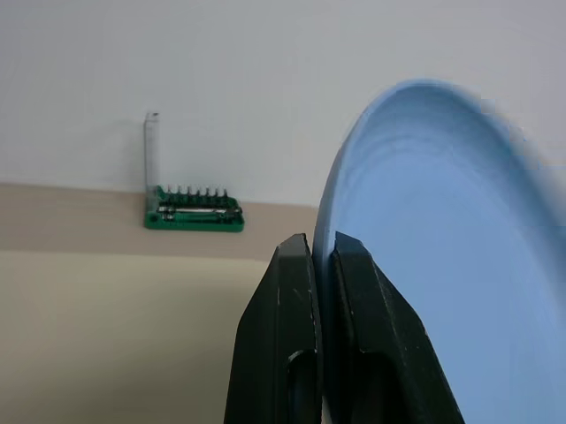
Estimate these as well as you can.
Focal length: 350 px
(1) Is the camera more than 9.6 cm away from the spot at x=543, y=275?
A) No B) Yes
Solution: B)
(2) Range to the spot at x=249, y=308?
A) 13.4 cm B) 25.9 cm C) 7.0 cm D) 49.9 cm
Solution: C)
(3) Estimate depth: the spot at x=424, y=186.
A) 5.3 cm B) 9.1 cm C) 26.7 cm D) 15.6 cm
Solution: D)
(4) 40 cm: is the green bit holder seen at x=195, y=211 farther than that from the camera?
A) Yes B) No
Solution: A)
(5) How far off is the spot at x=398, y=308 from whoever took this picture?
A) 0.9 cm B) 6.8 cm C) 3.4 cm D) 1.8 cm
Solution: B)
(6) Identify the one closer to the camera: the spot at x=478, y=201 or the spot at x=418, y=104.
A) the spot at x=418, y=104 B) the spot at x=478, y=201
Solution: A)
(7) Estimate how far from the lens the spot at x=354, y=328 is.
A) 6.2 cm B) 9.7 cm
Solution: A)
